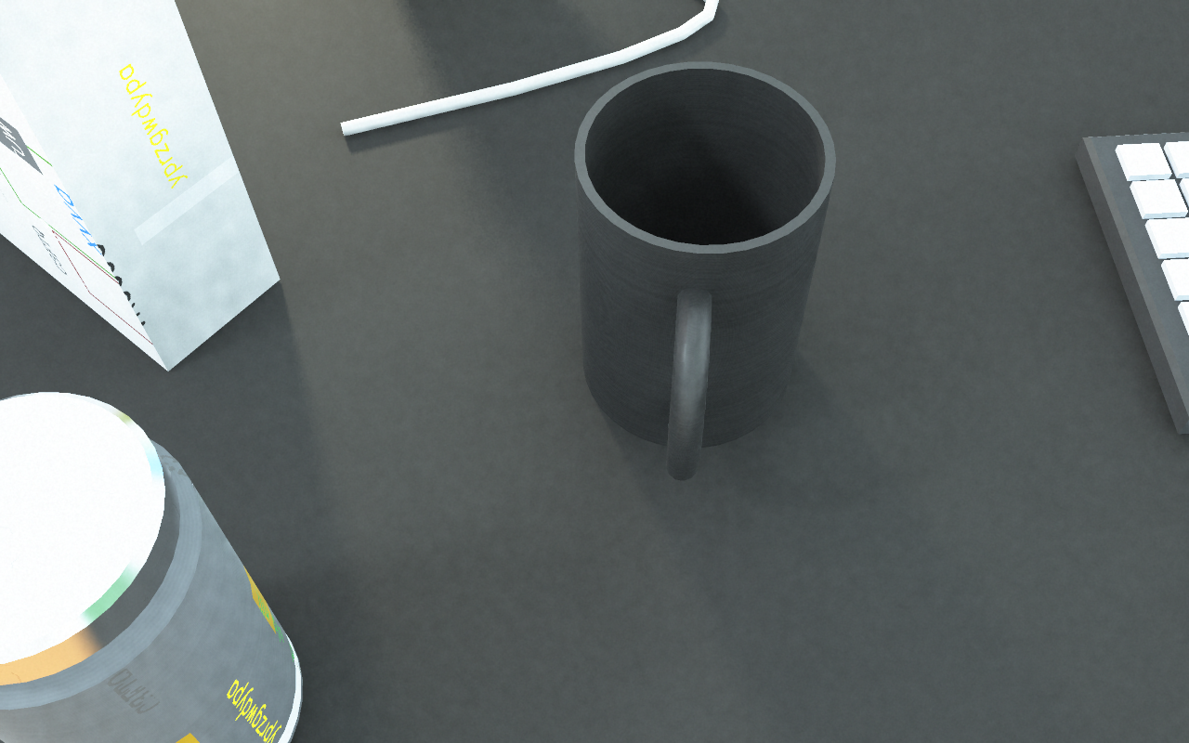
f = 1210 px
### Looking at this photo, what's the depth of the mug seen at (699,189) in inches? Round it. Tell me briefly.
Maybe 16 in.

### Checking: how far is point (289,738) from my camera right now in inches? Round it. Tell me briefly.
It's 14 in away.

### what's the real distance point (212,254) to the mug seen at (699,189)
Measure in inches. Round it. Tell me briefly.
Around 7 in.

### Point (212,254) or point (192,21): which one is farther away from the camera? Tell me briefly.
I'd go with point (192,21).

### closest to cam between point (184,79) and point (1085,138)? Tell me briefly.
Point (184,79), by the look of it.

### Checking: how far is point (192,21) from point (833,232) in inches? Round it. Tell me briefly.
Approximately 12 in.

